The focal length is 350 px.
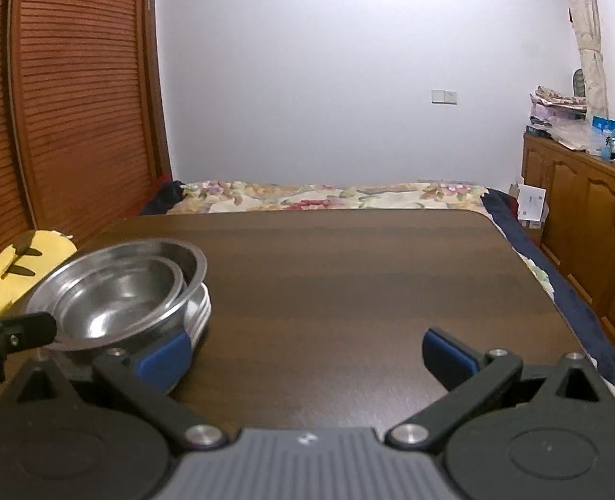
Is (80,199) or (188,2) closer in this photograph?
(80,199)

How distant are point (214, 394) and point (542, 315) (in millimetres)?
308

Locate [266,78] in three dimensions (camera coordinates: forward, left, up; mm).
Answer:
(2079, 268, 1113)

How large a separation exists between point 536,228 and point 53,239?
2227 millimetres

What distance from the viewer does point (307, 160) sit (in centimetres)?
228.0

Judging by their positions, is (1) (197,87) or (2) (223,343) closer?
(2) (223,343)

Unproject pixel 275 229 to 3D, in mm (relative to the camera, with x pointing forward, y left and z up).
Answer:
(518, 47, 31)

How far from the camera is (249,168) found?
236.3cm

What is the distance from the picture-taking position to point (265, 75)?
6.787 ft

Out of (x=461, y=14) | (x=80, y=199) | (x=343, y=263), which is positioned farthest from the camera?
(x=461, y=14)

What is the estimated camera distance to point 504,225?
1138mm

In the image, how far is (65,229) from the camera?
0.95 m

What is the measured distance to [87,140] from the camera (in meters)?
1.01

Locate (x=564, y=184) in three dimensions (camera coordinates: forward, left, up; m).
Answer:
(1.456, -1.353, 0.343)

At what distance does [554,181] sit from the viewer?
1.58 metres

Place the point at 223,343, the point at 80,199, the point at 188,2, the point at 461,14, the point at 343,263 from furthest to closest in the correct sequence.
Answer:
the point at 188,2 > the point at 461,14 > the point at 80,199 > the point at 343,263 > the point at 223,343

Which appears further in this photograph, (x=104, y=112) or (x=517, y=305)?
(x=104, y=112)

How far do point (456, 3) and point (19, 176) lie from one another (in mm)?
2411

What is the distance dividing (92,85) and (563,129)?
2269 millimetres

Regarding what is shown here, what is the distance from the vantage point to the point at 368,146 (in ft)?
7.14

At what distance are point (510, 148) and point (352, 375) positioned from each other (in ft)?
7.63

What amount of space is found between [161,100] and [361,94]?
140.3 centimetres

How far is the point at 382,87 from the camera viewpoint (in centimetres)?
200.1
